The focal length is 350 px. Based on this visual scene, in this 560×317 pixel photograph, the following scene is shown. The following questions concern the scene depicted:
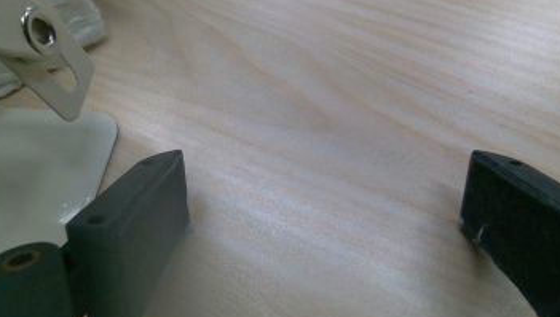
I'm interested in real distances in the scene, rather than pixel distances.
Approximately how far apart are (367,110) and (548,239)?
6.6cm

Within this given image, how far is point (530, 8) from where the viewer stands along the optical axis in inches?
5.42

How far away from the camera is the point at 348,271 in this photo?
95mm

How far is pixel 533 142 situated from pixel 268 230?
0.090 metres

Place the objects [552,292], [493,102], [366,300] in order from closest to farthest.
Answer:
[552,292] < [366,300] < [493,102]

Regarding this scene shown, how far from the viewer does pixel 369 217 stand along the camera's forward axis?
10.1 centimetres

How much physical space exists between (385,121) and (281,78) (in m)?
0.040

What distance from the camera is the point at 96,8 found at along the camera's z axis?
0.139 metres

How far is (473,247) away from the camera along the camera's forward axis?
96mm

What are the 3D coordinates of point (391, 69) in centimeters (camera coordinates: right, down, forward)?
(4.1, -3.3, 12.6)

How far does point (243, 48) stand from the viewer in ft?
0.437

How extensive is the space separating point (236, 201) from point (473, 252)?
69 mm

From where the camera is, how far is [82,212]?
0.210ft

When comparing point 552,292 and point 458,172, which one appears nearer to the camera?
point 552,292

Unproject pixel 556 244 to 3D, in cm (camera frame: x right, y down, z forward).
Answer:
(5.0, 1.6, 6.1)

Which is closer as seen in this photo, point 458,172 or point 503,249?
point 503,249

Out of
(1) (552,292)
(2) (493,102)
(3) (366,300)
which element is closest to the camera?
(1) (552,292)

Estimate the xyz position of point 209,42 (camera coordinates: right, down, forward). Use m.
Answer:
(-0.027, -0.046, 0.135)

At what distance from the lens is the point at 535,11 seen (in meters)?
0.137

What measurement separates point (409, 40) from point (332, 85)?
38mm

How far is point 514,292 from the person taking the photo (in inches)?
3.54

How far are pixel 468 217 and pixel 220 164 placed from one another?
7.3 cm
